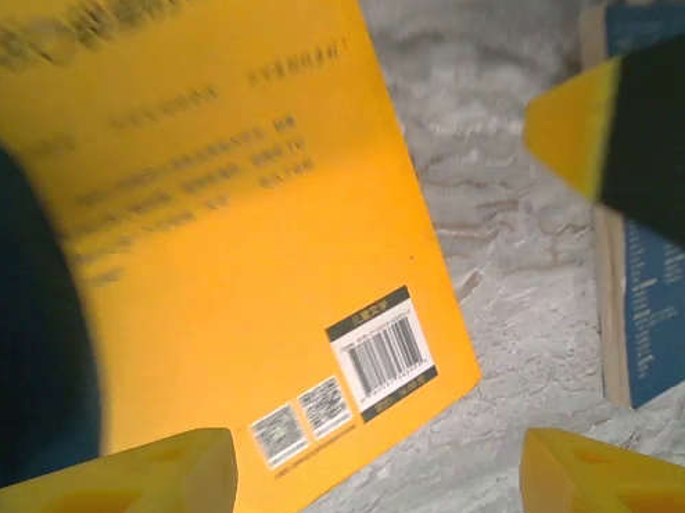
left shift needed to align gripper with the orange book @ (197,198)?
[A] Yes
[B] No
A
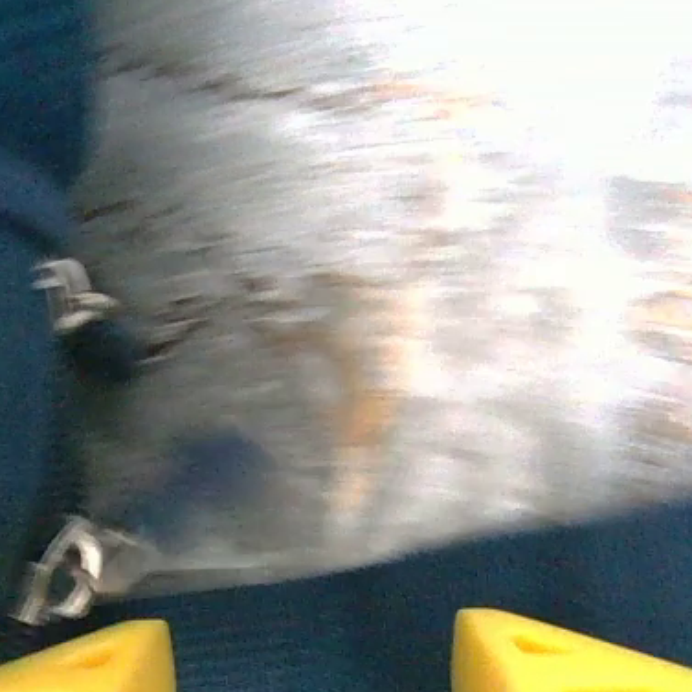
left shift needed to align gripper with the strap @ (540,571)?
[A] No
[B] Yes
A
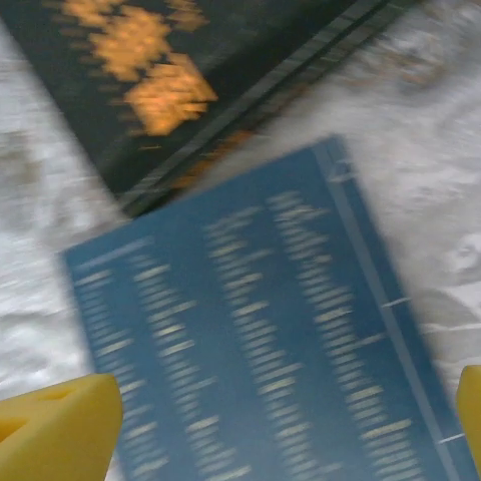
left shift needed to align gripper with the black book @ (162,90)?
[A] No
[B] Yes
B
